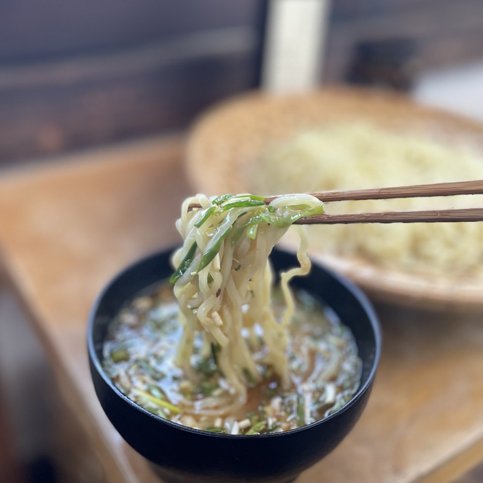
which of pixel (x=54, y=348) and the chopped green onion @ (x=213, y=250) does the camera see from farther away Pixel (x=54, y=348)
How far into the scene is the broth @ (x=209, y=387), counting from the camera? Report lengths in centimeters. Approx. 31.4 cm
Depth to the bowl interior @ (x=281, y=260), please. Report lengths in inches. Approx. 13.7 in
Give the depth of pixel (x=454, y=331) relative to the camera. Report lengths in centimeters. Approx. 40.0 cm
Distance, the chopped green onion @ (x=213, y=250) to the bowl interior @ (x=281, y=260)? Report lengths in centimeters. Approx. 8.0 cm
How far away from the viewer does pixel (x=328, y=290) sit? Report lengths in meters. Approx. 0.347 m
